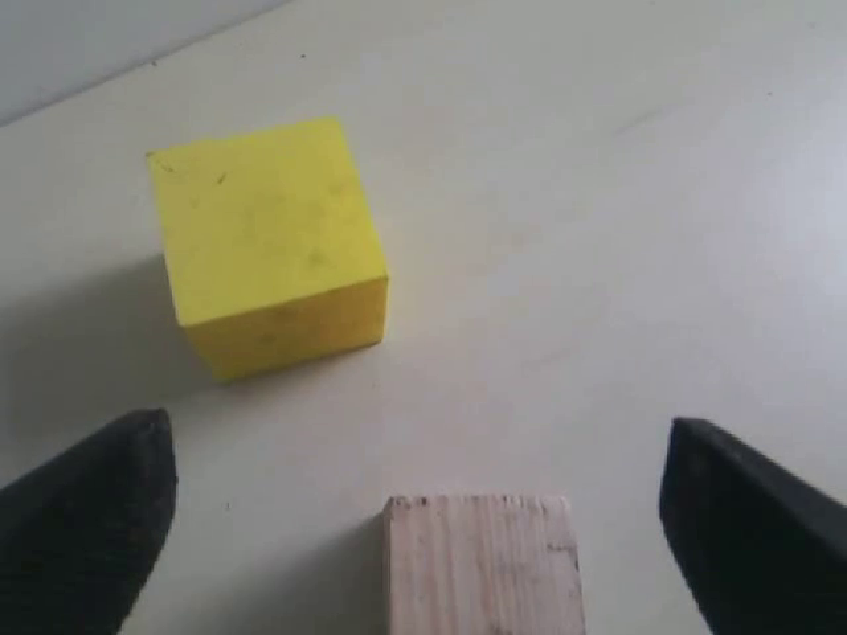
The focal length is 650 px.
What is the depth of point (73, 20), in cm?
24.8
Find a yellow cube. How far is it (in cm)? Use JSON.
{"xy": [278, 271], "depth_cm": 18.7}
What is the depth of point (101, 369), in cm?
22.9
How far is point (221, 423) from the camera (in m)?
0.225
